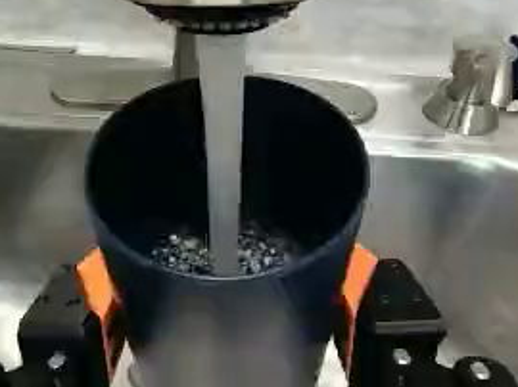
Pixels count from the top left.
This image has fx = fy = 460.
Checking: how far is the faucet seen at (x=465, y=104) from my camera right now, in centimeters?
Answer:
32.8 cm
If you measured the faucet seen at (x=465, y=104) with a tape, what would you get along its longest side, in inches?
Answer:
2.7 in
